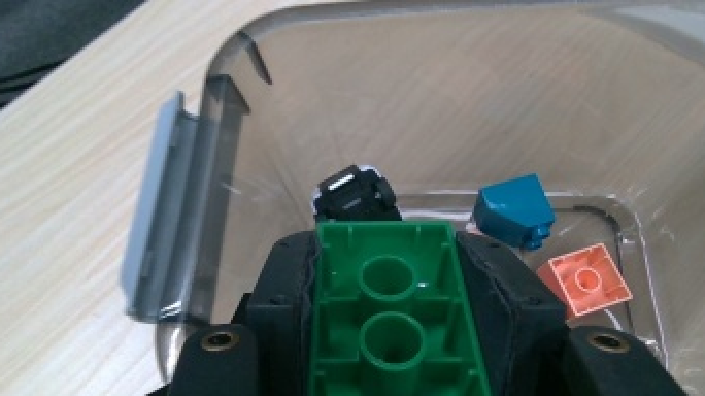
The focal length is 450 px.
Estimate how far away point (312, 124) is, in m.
0.23
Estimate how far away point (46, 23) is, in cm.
130.5
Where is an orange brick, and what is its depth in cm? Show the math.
Position in the image: (588, 281)
Opposite edges: (568, 252), (597, 309)
Size in the image = √((597 − 568)² + (309 − 252)²) = 64 px
Actual size ≈ 3.2 cm
Distance from the camera = focal length × actual size / size in the image = 450 × 3.2 / 64 = 22.5 cm
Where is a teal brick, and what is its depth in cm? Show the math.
Position in the image: (514, 209)
Opposite edges: (477, 225), (551, 206)
Size in the image = √((551 − 477)² + (225 − 206)²) = 76 px
Actual size ≈ 3.9 cm
Distance from the camera = focal length × actual size / size in the image = 450 × 3.9 / 76 = 23.1 cm
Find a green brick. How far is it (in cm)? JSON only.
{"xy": [396, 331], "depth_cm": 8.7}
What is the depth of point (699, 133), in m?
0.28
